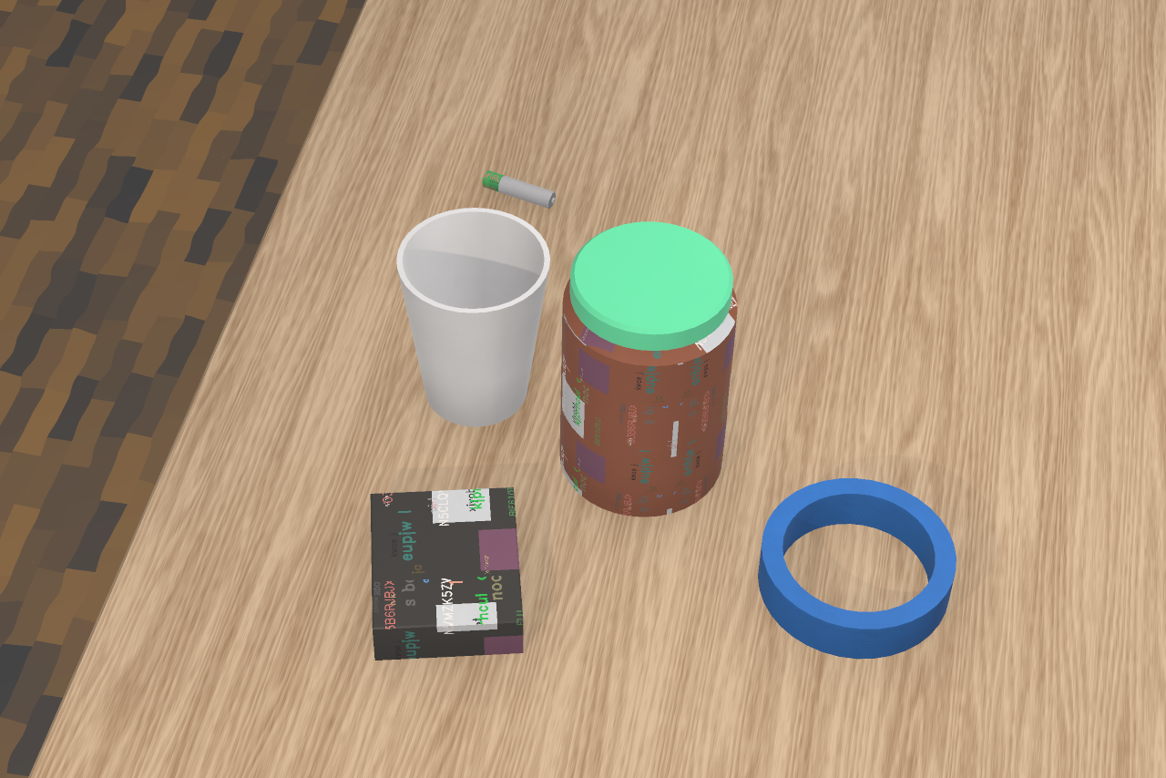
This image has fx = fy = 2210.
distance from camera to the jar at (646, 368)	1.056 metres
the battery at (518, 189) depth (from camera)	1.304 metres
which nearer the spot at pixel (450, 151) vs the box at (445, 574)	the box at (445, 574)
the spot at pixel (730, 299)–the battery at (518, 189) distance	0.272 metres
